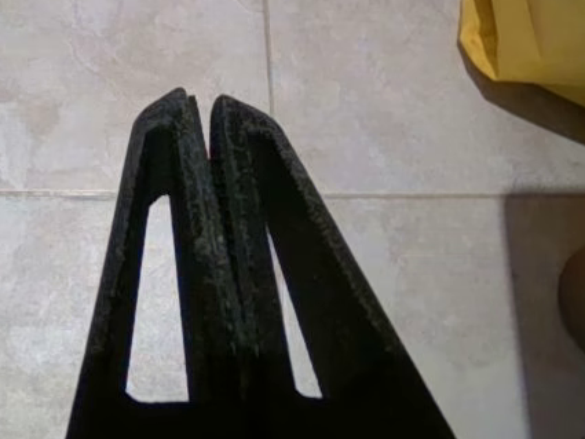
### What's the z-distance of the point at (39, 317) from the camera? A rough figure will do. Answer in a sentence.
It's roughly 64 cm from the lens.

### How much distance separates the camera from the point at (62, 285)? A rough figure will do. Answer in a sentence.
The depth is 65 cm.

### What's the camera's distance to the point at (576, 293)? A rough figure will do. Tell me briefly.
Maybe 69 cm.

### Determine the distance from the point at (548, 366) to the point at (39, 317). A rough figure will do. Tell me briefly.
About 37 cm.

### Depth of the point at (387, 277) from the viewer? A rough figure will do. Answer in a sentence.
I'd say 69 cm.

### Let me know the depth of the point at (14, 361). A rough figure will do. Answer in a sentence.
The camera is 63 cm from the point at (14, 361).

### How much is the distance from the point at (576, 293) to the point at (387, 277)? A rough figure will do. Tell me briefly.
roughly 13 cm

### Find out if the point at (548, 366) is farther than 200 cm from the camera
no

